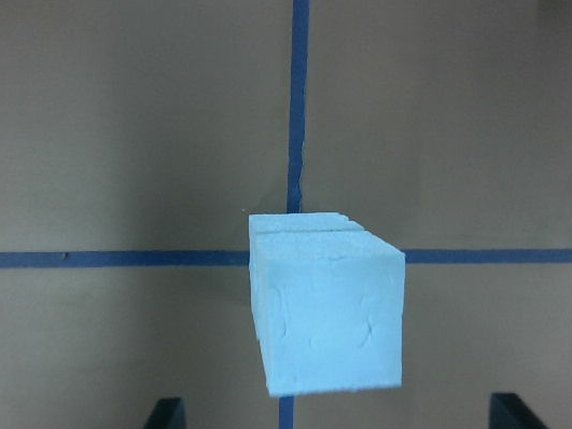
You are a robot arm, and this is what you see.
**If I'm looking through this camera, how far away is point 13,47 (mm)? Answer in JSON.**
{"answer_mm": 282}

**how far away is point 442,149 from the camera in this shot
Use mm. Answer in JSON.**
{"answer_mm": 322}

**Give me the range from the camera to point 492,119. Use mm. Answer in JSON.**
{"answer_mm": 323}

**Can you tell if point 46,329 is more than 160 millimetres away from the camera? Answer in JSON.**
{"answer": true}

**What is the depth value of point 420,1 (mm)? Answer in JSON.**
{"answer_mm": 306}

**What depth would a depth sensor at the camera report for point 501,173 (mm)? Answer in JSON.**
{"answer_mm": 329}

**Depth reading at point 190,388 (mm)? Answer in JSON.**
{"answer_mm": 324}

